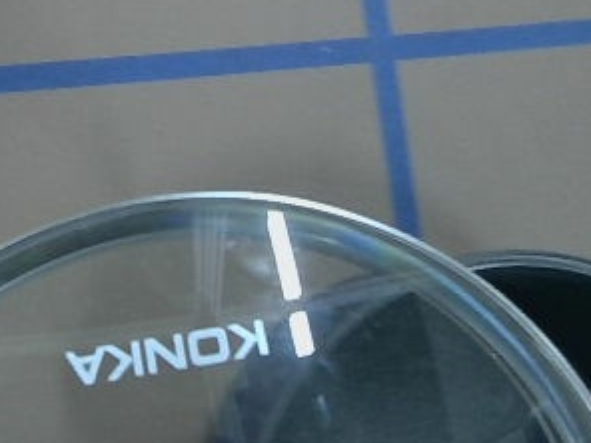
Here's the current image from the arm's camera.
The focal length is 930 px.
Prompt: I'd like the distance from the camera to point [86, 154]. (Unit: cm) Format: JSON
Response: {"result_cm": 33.6}

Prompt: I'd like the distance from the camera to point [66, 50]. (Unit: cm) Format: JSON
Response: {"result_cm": 33.6}

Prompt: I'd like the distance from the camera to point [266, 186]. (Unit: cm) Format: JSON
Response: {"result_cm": 34.8}

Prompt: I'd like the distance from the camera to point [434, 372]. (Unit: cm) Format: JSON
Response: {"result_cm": 22.4}

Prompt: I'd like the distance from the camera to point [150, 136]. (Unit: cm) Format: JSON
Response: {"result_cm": 34.1}

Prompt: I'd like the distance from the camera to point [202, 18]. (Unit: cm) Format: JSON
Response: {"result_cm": 34.6}

